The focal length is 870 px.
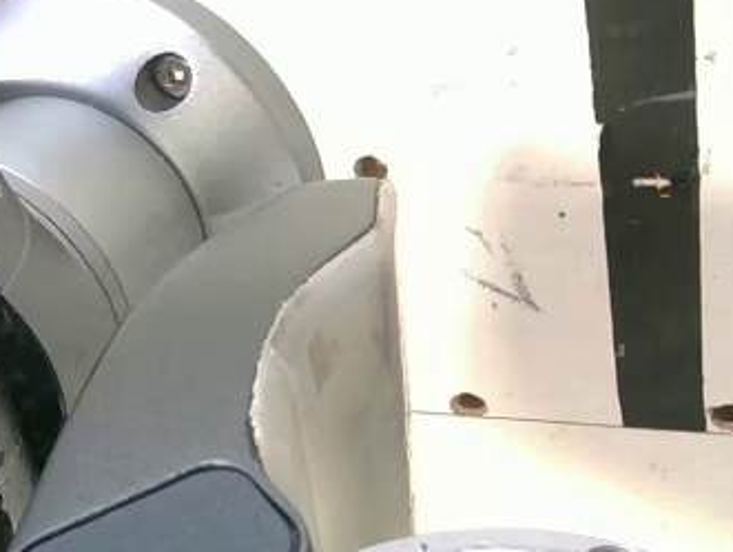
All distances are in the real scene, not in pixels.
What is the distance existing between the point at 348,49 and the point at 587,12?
0.051 meters

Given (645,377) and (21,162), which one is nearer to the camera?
(21,162)

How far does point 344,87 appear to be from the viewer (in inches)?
7.59

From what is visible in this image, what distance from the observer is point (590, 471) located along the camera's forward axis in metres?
0.231

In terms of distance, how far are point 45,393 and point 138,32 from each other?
3.18 inches

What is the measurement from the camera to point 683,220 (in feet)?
0.603

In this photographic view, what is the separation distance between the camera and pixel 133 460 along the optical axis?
76mm

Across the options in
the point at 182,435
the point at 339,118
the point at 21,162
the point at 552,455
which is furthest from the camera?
the point at 552,455

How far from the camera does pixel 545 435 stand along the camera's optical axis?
9.02 inches

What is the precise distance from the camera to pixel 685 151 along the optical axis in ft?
0.575

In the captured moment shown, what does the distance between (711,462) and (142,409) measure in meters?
0.176

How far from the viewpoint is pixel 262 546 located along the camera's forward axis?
0.220ft

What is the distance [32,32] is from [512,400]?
0.478 ft

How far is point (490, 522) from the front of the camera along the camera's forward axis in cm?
25.5

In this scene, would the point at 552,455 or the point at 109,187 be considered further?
the point at 552,455

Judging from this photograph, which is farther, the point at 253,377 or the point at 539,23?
the point at 539,23

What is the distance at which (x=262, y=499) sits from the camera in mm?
71

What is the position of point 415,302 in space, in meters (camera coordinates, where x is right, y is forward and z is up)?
(0.012, 0.219, -0.007)

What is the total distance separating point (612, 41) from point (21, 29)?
12.8 centimetres

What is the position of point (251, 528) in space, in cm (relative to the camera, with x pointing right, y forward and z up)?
(-0.9, 6.9, -2.0)

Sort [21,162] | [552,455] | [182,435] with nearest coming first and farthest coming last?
[182,435] < [21,162] < [552,455]

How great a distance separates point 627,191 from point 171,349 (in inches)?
4.94

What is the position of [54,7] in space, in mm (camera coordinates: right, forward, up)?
(-69, 191, 59)
